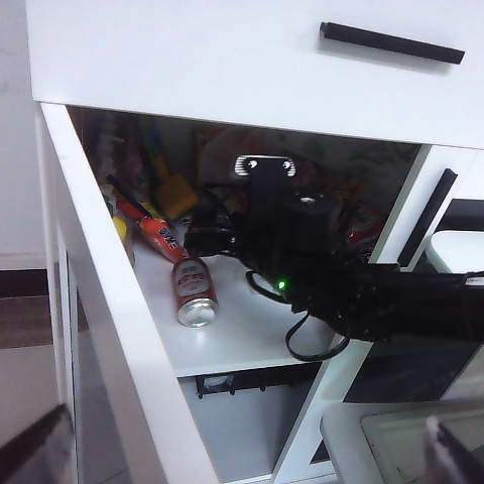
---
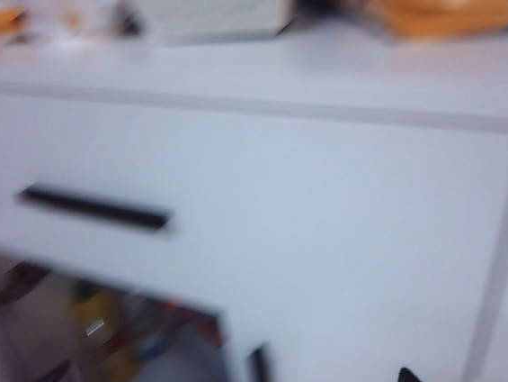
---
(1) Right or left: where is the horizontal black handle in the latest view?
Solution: left
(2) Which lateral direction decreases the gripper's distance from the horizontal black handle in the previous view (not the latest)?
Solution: right
